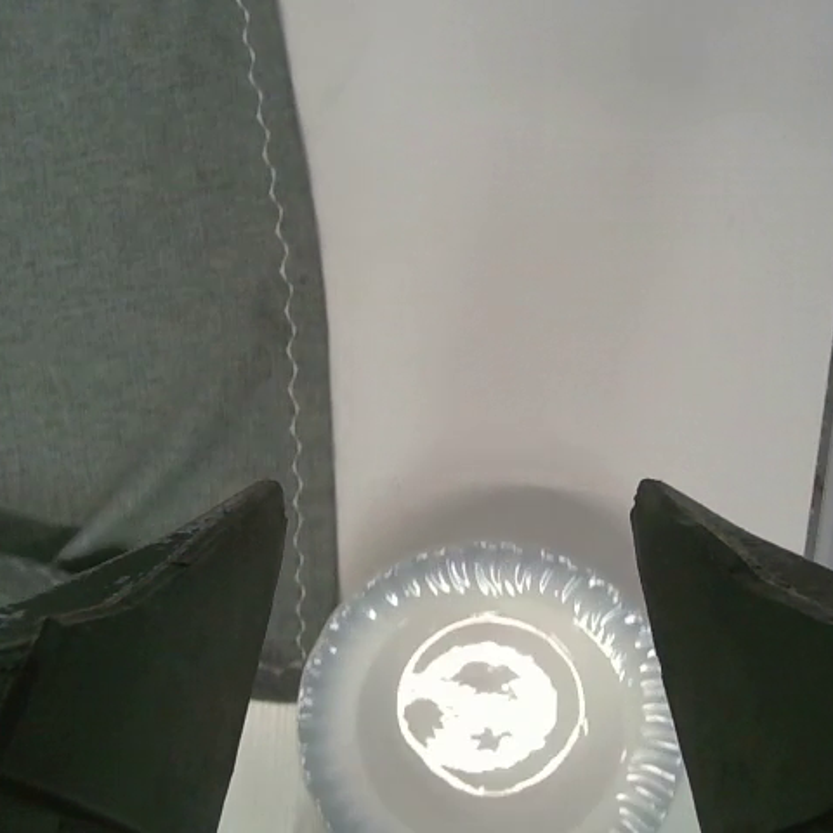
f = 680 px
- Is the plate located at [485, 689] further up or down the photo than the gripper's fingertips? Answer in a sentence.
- In the photo, the plate located at [485, 689] appears further down.
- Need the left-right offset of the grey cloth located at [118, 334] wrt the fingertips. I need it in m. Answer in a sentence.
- The lateral move that lines the hand up with the grey cloth located at [118, 334] is 0.199 metres to the left.
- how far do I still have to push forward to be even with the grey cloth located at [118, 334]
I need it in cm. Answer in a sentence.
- Moving straight along its axis, the tool tip reaches the level of the grey cloth located at [118, 334] after 20.5 centimetres.
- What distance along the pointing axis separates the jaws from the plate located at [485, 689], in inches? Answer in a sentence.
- The fingertips would draw even with the plate located at [485, 689] after a forward move of 1.6 inches.
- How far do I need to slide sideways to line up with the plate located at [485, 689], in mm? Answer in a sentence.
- The off-center distance of the plate located at [485, 689] from the gripper centerline is 13 millimetres to the right.
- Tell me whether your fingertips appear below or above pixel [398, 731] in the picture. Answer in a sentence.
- In the picture, the fingertips are above pixel [398, 731].
